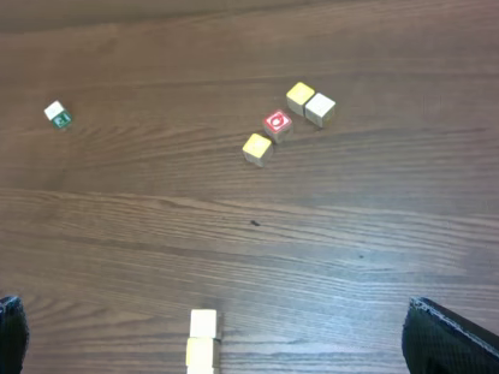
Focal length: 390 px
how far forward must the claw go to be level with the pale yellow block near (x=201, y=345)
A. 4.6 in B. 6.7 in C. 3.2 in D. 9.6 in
D
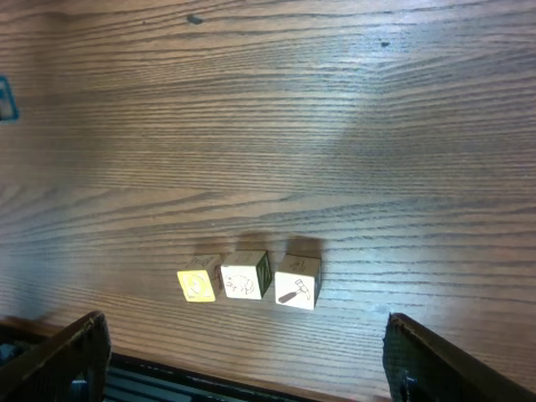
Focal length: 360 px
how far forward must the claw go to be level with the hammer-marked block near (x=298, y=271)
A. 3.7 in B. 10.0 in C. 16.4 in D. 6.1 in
D
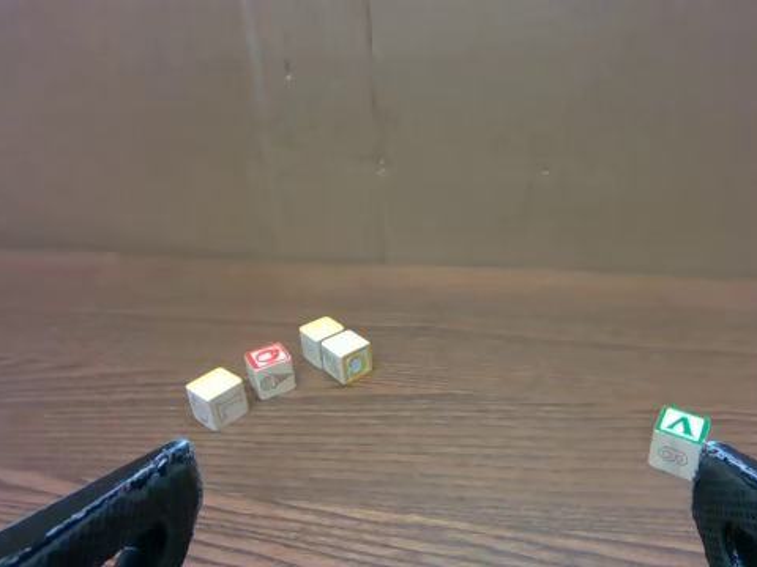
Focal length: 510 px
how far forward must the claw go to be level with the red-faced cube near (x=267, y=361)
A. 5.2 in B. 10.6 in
B
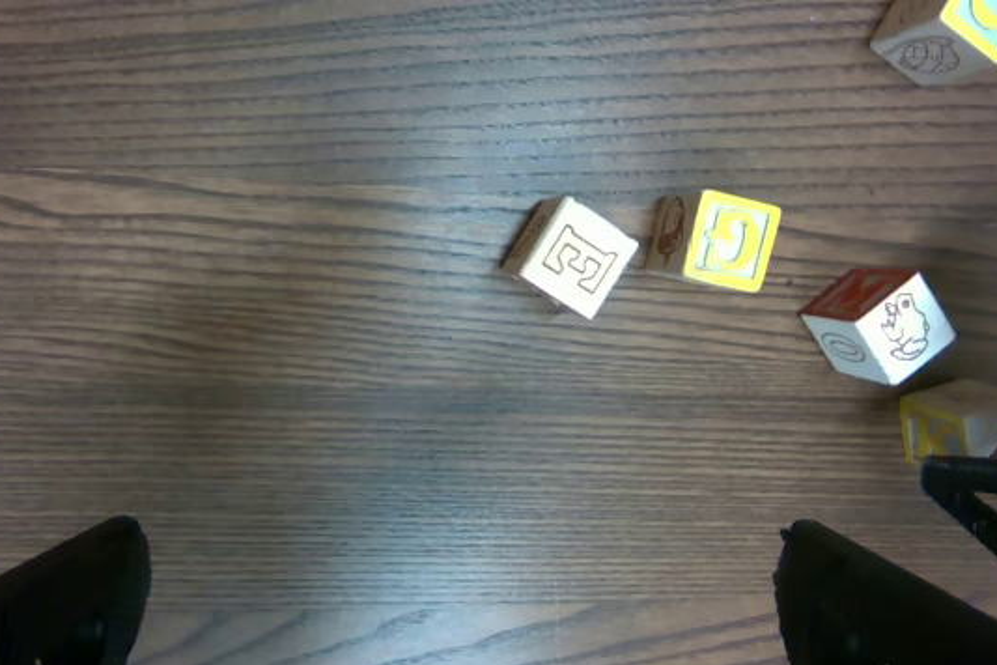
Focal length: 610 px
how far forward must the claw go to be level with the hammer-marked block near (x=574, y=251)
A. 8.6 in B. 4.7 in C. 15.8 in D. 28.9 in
B
